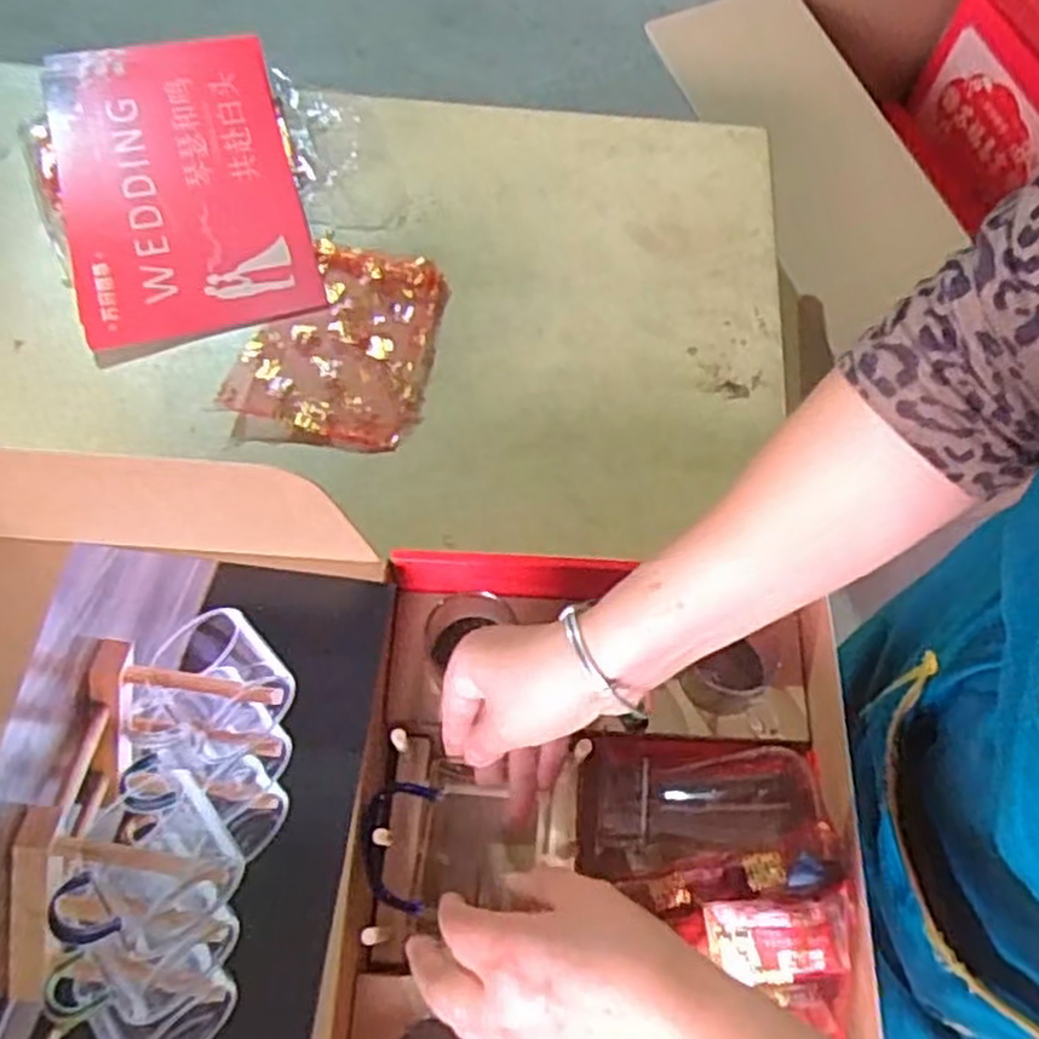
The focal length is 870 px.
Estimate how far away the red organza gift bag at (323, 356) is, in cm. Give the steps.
Opposite edges: (353, 248), (308, 445)
True span ≈ 17.3 cm
Span in pixels = √((353 - 308)² + (445 - 248)²) = 202 px
Depth = focal length · true span / span in pixels = 870 · 17.3 / 202 = 74.5 cm
